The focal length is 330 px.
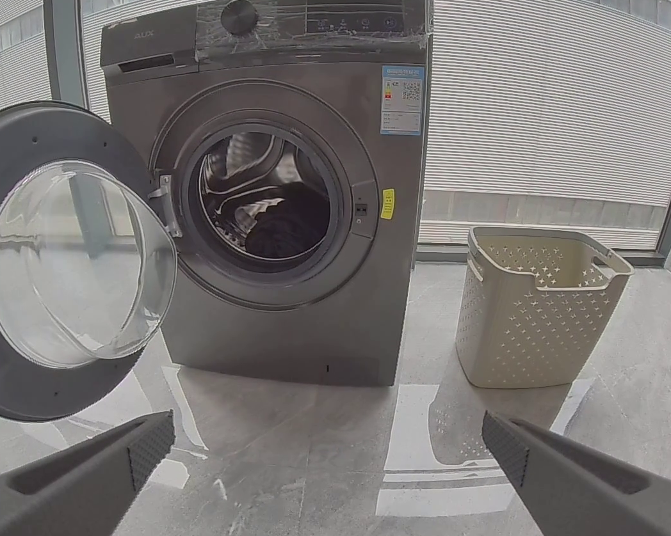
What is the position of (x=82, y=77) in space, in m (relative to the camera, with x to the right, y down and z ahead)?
(-1.130, -0.848, 1.110)

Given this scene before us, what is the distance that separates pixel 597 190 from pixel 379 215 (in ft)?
4.315

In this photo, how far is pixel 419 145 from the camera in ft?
1.690

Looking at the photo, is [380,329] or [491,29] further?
[491,29]

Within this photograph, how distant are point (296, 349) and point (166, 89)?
0.599 metres

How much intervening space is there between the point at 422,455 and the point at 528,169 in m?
1.157

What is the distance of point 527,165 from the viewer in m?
1.213

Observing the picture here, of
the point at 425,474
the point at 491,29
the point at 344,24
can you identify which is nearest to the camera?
the point at 344,24

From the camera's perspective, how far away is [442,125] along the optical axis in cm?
115.0

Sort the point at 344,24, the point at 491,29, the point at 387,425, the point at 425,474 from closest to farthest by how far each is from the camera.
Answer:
the point at 344,24 → the point at 425,474 → the point at 387,425 → the point at 491,29

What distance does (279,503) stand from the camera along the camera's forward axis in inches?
21.51

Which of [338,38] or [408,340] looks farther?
[408,340]

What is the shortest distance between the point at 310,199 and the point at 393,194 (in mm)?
181

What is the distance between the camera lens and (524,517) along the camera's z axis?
49.5 cm

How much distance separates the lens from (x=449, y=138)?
1.175 metres

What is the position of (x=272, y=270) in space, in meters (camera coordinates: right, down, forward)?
(-0.131, 0.006, 0.687)

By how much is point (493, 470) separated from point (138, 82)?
1.016 meters

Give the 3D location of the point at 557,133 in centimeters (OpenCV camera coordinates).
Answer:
(90.1, -52.8, 113.2)

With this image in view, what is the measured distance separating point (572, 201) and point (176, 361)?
1.647m

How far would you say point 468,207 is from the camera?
4.345 ft

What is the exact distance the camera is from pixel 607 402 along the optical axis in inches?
27.68

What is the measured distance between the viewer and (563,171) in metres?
1.216
